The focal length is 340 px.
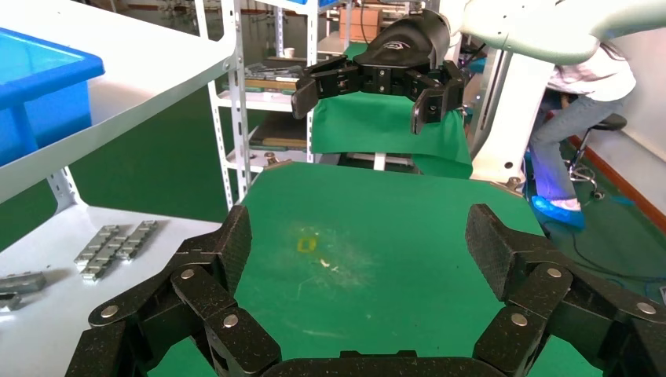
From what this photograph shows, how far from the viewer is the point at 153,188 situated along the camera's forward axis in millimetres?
2065

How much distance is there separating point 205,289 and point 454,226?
629mm

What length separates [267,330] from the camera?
1.553ft

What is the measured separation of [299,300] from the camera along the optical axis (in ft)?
1.685

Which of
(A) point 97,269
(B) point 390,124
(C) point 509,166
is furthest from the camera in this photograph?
(C) point 509,166

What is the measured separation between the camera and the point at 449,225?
670 millimetres

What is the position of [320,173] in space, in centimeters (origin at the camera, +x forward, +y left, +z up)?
(78.8, 3.2, 4.3)

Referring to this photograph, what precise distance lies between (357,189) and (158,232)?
45.1 cm

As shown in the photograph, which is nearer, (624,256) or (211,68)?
(211,68)

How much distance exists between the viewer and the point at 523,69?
1543mm

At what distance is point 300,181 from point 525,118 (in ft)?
4.617

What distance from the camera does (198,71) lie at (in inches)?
20.32

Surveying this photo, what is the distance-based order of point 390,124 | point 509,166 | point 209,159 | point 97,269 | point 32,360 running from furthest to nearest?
1. point 209,159
2. point 509,166
3. point 390,124
4. point 97,269
5. point 32,360

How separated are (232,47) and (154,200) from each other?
64.46 inches

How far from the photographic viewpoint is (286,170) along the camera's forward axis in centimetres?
79.2

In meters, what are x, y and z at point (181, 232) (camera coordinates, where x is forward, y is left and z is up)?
(0.763, 0.342, -0.090)

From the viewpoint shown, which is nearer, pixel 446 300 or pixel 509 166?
pixel 446 300

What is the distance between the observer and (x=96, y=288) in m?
0.607

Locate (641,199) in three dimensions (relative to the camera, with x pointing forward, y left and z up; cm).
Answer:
(221.8, -201.5, -4.6)

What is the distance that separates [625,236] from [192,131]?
299.4cm

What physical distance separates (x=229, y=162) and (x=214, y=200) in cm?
41.8

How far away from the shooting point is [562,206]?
81.92 inches

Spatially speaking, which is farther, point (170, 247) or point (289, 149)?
point (289, 149)
